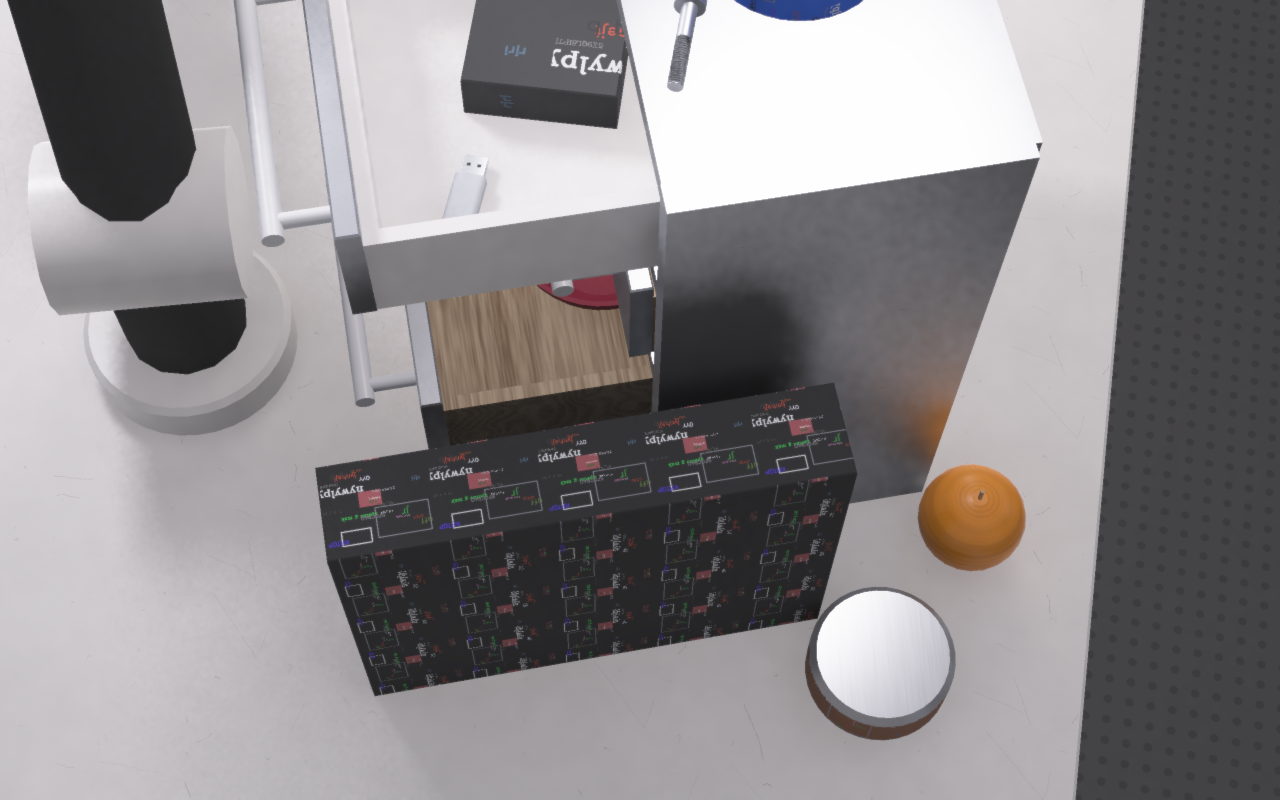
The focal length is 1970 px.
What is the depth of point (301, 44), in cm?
136.4
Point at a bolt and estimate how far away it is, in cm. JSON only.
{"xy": [683, 41], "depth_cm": 89.6}
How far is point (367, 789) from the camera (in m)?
1.14
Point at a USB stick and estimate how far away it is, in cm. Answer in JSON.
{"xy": [467, 187], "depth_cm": 96.4}
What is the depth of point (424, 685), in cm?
115.8
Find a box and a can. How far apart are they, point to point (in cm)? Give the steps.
Box: at (588, 537), depth ≈ 100.0 cm
Can: at (879, 663), depth ≈ 113.5 cm
Gap across the image ≈ 18.3 cm
Depth gap = 113.5 − 100.0 = 13.5 cm
Total distance = √(gap across the image² + depth gap²) = √(18.3² + 13.5²) = 22.7 cm
